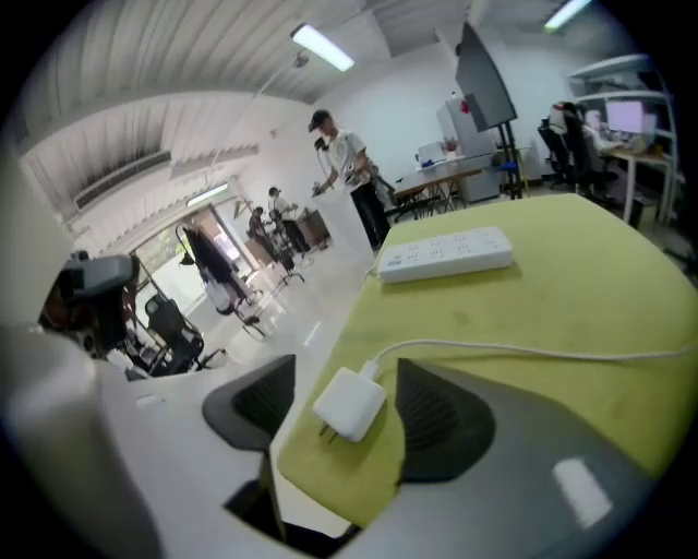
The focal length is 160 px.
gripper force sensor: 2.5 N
Question: Depth comparison between the charger at column 350, row 401 and the surface at column 216, row 322: which is farther?
Answer: the surface at column 216, row 322

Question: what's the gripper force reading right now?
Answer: 2.5 N

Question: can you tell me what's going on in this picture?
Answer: a gripper is positioned around a white plug adapter with a cable on a yellow-green tabletop, with a white power strip nearby and people, chairs and desks in the room behind.

Question: Distance of the surface at column 366, row 195 from the lens, in cm?
Answer: about 156 cm

Question: How far would I have to move to get from the surface at column 216, row 322 to the charger at column 350, row 401 in a straight line, in cm?
Answer: about 405 cm

Question: Give an estimate of the distance between the surface at column 366, row 195 and the surface at column 278, row 183. (Unit: cm)
Answer: about 316 cm

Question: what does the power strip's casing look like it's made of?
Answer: it looks like white plastic.

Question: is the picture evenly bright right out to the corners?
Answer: no, the corners are dark

